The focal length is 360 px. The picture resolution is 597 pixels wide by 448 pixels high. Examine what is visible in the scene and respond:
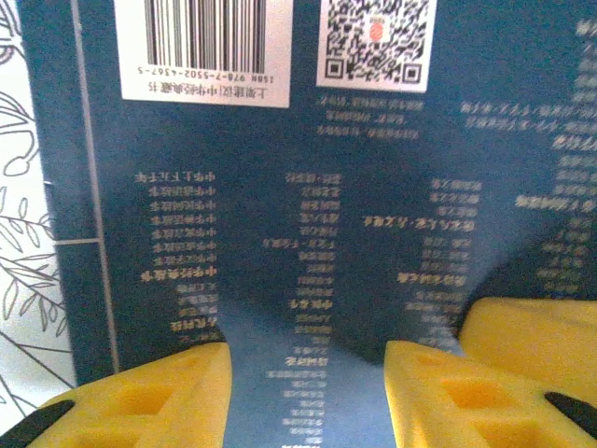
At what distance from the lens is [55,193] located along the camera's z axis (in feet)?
0.254

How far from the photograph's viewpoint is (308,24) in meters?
0.073

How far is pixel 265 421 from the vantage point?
0.099m

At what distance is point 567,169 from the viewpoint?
3.13 inches

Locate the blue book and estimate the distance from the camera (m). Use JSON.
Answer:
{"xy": [309, 187], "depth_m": 0.084}

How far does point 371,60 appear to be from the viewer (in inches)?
2.95

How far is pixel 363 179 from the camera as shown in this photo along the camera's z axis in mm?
83

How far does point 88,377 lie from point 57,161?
55 mm

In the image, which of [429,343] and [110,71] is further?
[429,343]

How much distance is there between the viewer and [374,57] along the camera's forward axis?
0.075 m

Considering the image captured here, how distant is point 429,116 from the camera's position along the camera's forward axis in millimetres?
77

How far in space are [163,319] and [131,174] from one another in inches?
1.43

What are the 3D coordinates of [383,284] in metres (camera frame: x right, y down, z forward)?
(0.020, 0.015, 0.089)

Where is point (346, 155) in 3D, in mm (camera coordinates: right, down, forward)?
(10, -15, 81)

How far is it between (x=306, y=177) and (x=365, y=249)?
2.2 centimetres

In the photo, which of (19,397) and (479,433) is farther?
(19,397)

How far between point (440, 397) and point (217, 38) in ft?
0.263

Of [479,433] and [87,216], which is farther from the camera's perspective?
[87,216]
